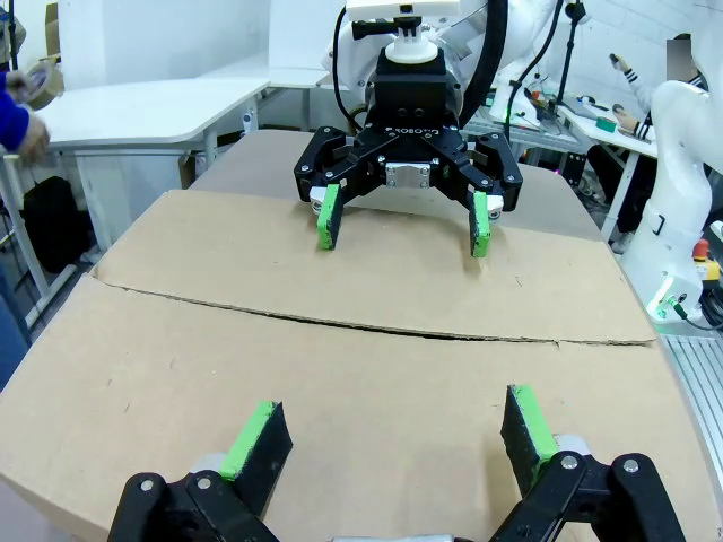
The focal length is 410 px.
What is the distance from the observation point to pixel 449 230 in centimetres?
30.3

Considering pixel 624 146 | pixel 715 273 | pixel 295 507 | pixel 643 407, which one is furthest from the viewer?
pixel 624 146

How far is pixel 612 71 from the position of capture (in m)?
2.689

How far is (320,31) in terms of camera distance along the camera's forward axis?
164.0 cm

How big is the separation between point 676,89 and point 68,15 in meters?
2.171

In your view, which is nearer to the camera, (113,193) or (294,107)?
(113,193)

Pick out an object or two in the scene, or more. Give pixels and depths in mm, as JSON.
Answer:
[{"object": "cardboard", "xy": [339, 372], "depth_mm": 181}]

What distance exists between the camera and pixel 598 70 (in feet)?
8.879

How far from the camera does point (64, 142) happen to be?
0.716 metres

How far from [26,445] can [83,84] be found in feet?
6.402

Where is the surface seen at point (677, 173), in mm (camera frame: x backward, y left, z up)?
(-496, -499, 164)

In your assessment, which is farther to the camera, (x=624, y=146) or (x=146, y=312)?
(x=624, y=146)

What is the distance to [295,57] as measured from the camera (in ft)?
5.607

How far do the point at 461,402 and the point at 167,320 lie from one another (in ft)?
0.491

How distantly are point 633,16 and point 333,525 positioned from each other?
392.3cm

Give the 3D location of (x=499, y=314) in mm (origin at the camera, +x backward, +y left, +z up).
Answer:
(-238, -84, -23)

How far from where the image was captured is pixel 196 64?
1.970 metres

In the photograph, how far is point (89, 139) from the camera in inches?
28.12
